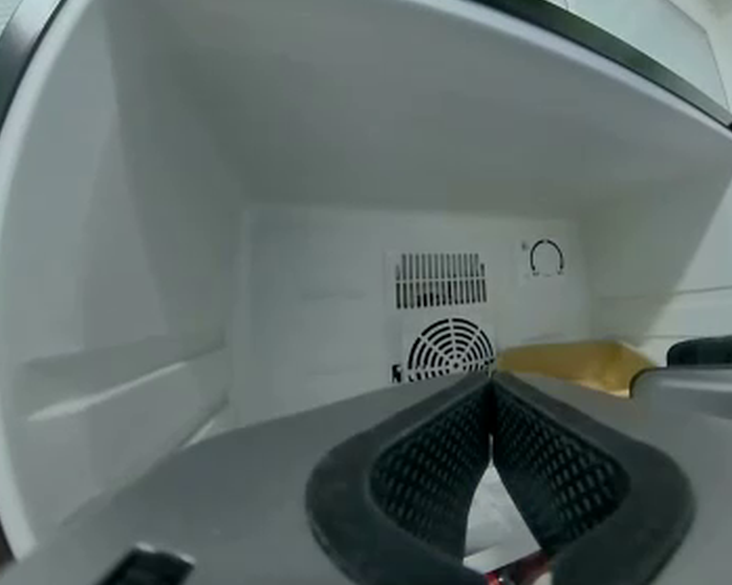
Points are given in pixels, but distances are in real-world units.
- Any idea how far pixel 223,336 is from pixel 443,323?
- Approximately 176 mm.
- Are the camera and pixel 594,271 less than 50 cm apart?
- yes
